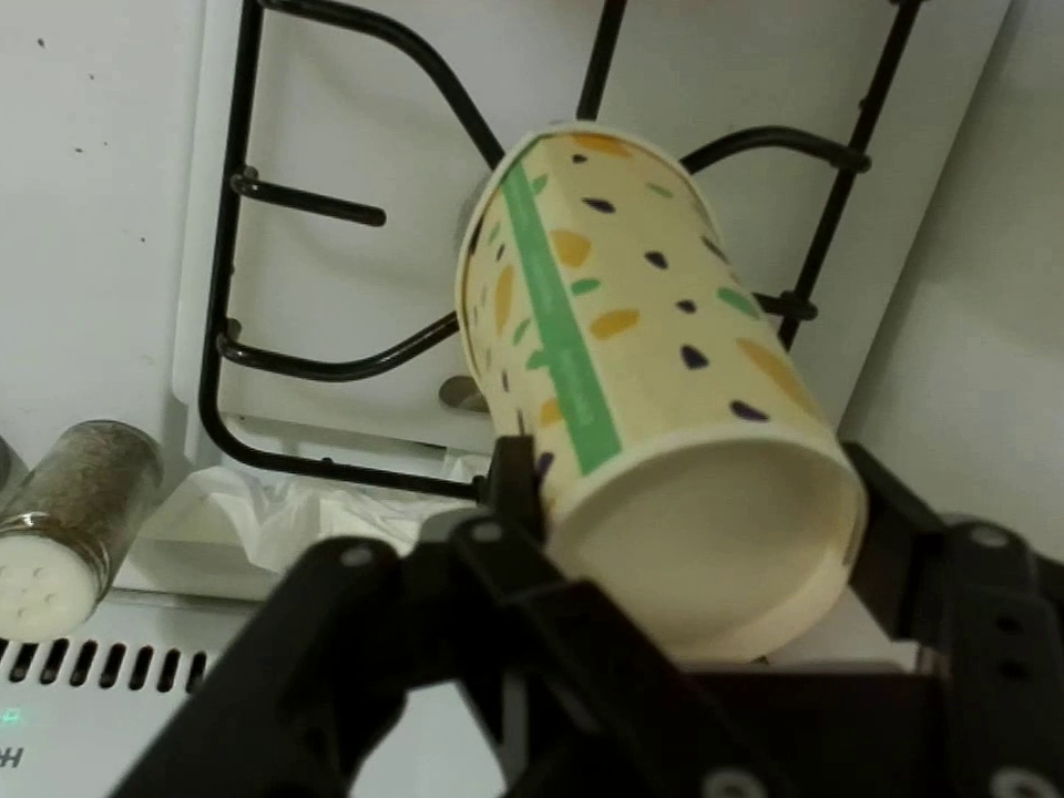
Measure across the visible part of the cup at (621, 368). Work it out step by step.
True size ≈ 13.3 cm
Edges: (505, 159), (776, 647)
Apparent size = sqrt((776 - 505)^2 + (647 - 159)^2) = 558 px
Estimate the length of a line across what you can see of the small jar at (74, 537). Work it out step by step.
True size ≈ 4.4 cm
Edges: (18, 491), (116, 572)
Apparent size = sqrt((116 - 18)^2 + (572 - 491)^2) = 127 px
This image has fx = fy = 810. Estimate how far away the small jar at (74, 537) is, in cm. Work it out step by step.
Distance from the camera = focal length * true size / apparent size = 810 * 4.4 / 127 = 28.1 cm
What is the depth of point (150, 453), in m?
0.332
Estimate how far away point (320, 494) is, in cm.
35.4
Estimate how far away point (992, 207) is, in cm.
32.1
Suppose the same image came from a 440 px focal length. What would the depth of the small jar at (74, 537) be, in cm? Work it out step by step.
Distance from the camera = focal length * true size / apparent size = 440 * 4.4 / 127 = 15.2 cm
